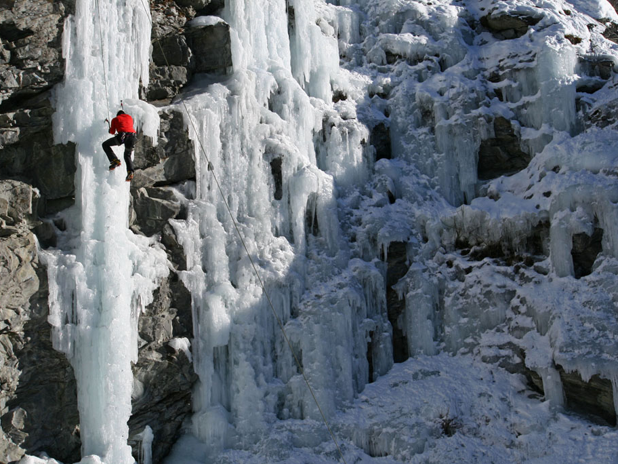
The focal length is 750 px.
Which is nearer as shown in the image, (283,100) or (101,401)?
(101,401)

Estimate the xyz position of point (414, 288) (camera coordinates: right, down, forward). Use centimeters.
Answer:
(198, 106, 1415)

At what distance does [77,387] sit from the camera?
11095mm

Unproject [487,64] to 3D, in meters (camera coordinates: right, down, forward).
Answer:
(3.89, -3.64, 16.41)

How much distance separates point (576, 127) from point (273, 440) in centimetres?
840

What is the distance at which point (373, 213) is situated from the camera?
1456 cm

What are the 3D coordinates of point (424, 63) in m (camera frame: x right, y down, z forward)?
(2.54, -3.70, 16.52)

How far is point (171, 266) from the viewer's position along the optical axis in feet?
40.8

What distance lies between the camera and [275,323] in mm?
13040

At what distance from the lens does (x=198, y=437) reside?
40.0 ft

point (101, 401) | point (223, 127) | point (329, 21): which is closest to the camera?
point (101, 401)

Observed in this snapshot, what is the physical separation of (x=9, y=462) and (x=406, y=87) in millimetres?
10590

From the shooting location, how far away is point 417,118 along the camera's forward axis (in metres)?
15.9

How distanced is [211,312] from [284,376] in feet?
5.58

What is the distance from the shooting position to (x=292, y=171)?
1389 cm

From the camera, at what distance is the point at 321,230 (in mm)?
14020

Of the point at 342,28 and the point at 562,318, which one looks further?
the point at 342,28

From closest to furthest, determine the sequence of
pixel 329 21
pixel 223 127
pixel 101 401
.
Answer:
pixel 101 401 → pixel 223 127 → pixel 329 21

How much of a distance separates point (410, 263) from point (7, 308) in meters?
7.31

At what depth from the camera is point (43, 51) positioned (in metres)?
11.9

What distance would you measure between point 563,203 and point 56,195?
8624mm

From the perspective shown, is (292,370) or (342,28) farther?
(342,28)

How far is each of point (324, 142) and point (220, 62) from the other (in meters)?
2.57
